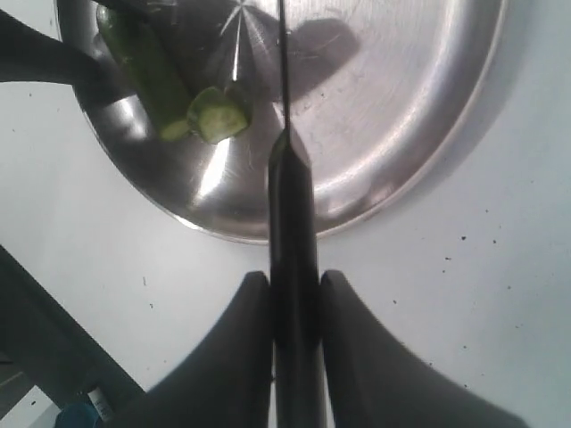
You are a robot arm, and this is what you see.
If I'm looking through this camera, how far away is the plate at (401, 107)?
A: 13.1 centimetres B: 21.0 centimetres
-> B
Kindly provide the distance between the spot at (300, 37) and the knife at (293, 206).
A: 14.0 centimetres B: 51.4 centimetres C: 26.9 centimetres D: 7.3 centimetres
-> A
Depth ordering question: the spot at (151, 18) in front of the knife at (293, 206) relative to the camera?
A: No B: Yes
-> A
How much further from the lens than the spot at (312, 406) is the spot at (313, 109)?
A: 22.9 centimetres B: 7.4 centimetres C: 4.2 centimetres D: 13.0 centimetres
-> D
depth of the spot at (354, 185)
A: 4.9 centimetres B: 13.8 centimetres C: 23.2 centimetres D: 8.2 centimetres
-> C
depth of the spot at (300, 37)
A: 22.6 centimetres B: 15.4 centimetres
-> A
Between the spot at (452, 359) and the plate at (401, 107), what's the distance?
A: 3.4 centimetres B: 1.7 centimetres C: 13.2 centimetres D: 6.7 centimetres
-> C
